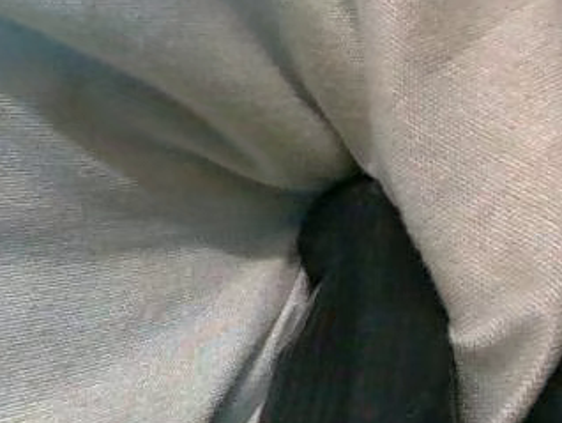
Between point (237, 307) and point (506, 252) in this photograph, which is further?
point (237, 307)

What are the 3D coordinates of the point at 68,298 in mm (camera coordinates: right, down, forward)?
(-24, 10, 87)

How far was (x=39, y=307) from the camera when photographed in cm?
8.6

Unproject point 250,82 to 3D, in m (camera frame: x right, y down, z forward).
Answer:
(-0.003, -0.014, 0.079)

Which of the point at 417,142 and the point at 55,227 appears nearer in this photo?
the point at 417,142

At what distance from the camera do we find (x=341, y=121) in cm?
7.9

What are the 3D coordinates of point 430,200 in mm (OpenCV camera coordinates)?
(14, -1, 66)

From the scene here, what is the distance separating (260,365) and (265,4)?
40mm

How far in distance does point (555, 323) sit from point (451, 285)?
0.01 m

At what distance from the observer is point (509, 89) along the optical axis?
0.06 m

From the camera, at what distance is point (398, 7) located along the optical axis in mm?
68

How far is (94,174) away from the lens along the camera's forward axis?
0.09 meters

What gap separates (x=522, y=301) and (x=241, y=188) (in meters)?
0.04

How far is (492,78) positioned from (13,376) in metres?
0.06

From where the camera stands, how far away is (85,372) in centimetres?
8.4

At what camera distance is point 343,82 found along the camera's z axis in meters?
0.07

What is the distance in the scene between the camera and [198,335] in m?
0.09

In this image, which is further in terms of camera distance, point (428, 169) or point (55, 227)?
point (55, 227)

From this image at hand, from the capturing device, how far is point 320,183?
88 mm

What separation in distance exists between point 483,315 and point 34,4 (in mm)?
53
